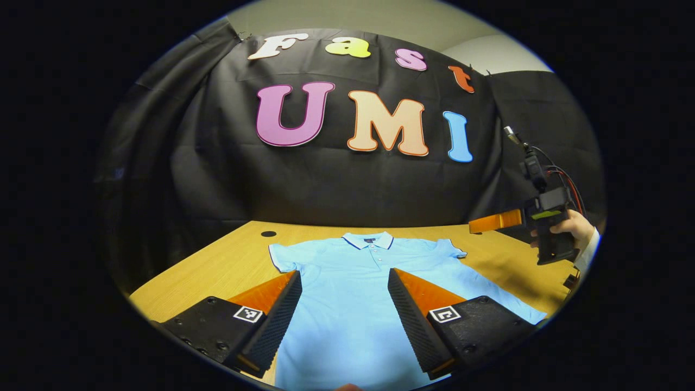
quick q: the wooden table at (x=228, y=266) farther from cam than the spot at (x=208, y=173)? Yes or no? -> No
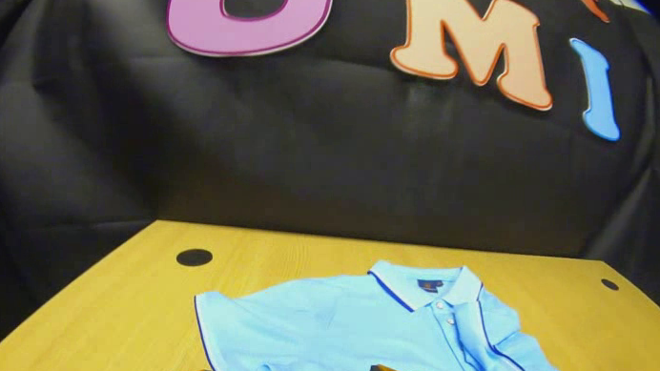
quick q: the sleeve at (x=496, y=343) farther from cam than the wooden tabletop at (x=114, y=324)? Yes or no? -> Yes
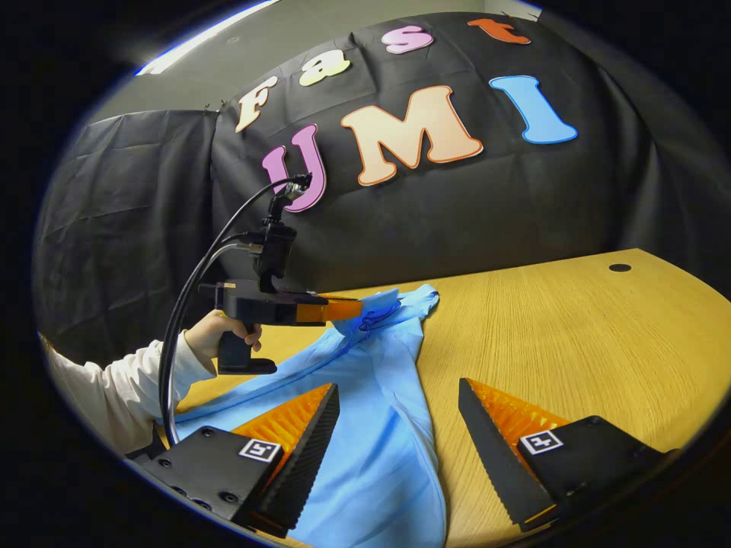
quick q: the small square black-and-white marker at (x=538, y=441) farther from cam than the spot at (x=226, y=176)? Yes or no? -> No
